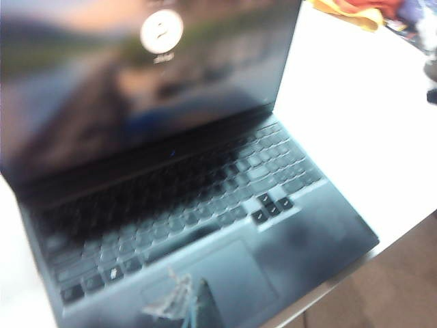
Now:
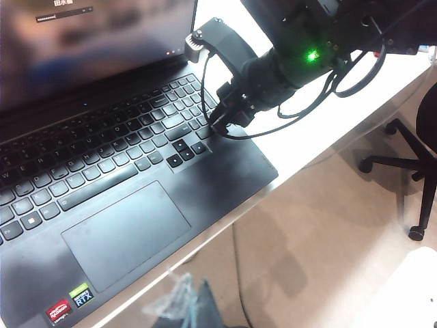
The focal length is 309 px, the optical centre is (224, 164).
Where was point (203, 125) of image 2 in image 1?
[289, 178]
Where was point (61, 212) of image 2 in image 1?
[143, 266]
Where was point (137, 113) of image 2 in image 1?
[222, 164]
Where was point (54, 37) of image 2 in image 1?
[152, 91]
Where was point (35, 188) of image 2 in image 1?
[120, 238]
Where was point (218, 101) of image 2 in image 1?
[304, 152]
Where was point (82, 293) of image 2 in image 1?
out of view
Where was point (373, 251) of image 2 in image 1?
out of view
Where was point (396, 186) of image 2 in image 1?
out of view
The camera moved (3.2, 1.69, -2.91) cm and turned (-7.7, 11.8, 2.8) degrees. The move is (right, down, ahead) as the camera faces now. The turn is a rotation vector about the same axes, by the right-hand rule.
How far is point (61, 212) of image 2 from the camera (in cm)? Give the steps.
Same point in image 1: (143, 266)
Lens distortion: small
With the camera's turn undone = (143, 266) rotated by (7.7, -11.8, -2.8) degrees = (79, 233)
Disparity in y = 233 − 212 = 21 px
Pixels from centre = 233 − 164 = 69 px
Depth = (focal length × move down − pixels from centre × move ahead) / disparity = (309 × 1.69 − 69 × (-2.91)) / 21 = (522.21 − (-200.79)) / 21 = 723 / 21 = 34.4 cm
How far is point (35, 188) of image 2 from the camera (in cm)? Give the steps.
Same point in image 1: (120, 238)
Lens distortion: small
With the camera's turn undone = (120, 238) rotated by (7.7, -11.8, -2.8) degrees = (50, 207)
Disparity in y = 207 − 188 = 19 px
Pixels from centre = 207 − 164 = 43 px
Depth = (focal length × move down − pixels from centre × move ahead) / disparity = (309 × 1.69 − 43 × (-2.91)) / 19 = (522.21 − (-125.13)) / 19 = 647.34 / 19 = 34.1 cm
